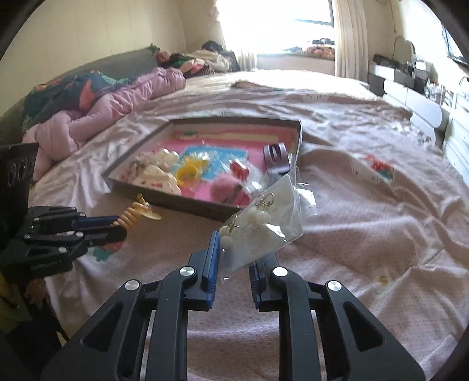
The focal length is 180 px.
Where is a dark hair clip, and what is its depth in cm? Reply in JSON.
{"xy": [277, 159], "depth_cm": 23.2}
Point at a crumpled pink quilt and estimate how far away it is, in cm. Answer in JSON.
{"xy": [111, 108], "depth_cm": 70.8}
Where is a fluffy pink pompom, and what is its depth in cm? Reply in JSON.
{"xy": [225, 187], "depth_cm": 19.6}
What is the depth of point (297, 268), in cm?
13.9
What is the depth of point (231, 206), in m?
0.165
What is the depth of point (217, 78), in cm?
126.0
